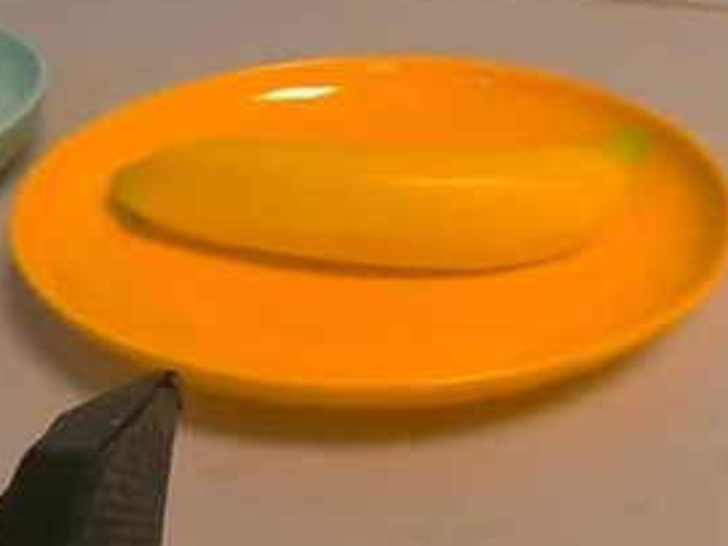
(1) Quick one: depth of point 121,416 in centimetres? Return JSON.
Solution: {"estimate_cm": 11.2}
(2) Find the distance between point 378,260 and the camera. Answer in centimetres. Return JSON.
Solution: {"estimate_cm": 27.9}
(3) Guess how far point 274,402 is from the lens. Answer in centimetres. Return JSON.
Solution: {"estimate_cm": 22.7}
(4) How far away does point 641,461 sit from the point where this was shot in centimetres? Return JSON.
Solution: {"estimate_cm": 22.2}
